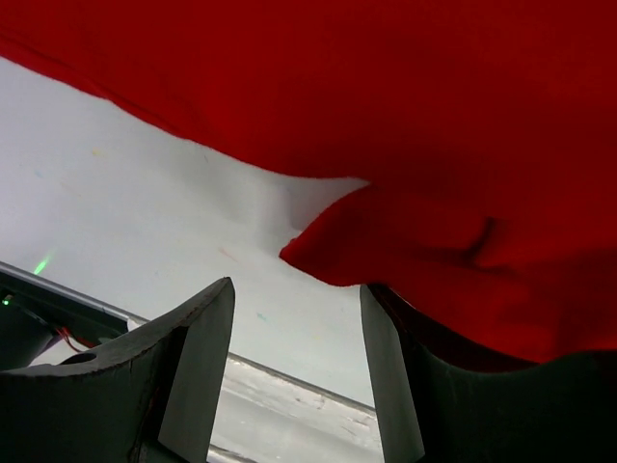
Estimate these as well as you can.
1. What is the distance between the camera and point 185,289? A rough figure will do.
approximately 9in
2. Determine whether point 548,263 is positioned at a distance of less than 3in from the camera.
no
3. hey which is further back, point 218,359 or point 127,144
point 127,144
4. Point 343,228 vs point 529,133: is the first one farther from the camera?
yes
